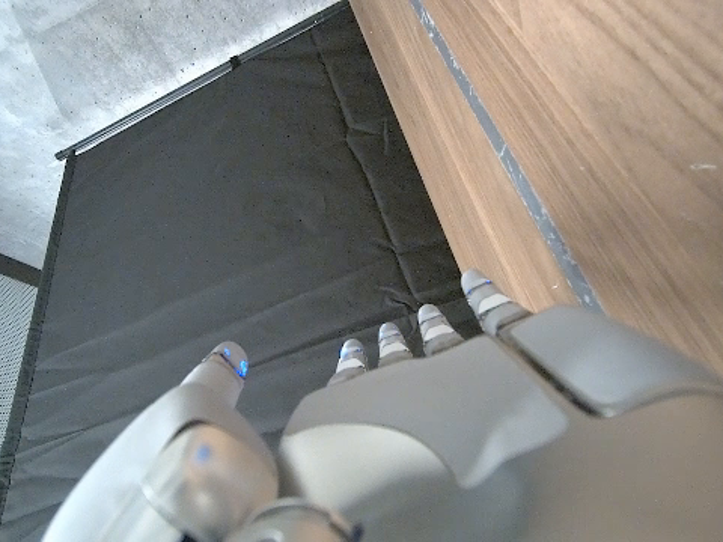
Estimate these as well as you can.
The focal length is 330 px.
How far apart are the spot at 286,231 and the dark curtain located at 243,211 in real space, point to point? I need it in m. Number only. 0.119
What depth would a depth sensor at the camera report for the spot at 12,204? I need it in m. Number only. 1.062
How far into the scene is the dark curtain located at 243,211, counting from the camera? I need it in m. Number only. 0.685
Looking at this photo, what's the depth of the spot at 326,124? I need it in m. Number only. 0.739
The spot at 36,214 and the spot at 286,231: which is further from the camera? spot at 36,214
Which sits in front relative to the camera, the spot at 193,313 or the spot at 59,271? spot at 193,313
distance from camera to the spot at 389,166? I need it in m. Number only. 0.656
